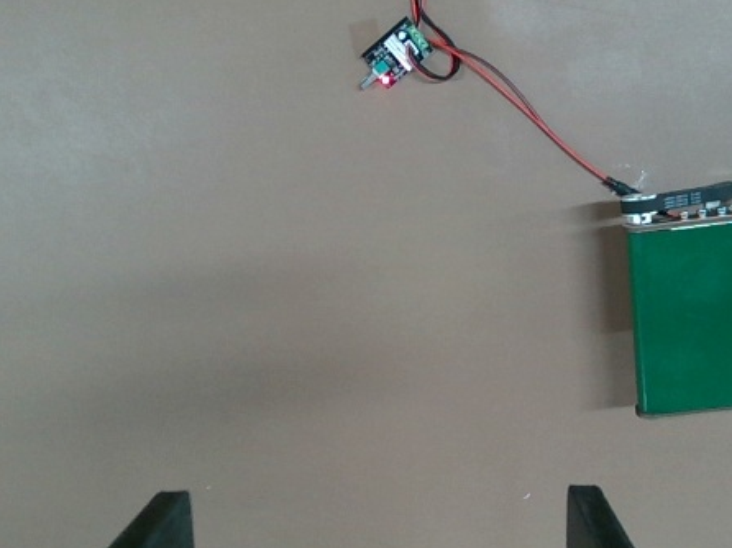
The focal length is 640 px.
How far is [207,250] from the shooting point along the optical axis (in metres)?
0.575

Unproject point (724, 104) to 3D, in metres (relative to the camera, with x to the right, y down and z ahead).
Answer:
(0.298, -0.142, 0.500)

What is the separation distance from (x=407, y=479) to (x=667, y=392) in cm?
25.0

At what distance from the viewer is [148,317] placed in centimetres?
59.4

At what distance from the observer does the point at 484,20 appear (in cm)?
50.9

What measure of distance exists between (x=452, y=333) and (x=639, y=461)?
8.43 inches

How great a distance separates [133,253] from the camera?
0.583 meters

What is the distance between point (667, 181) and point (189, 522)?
488 mm

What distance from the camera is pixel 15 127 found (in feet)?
1.872

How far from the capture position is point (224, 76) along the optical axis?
0.542m

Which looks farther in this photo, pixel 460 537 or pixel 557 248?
pixel 460 537

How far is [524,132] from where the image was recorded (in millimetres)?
524

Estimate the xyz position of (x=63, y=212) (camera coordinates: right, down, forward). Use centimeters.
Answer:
(-26.5, -5.4, 58.3)

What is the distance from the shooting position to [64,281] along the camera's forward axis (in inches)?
23.46

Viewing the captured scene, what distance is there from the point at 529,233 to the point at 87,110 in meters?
0.393

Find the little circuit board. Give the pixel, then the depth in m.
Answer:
(398, 53), 0.510 m

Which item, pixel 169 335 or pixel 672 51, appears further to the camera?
pixel 169 335
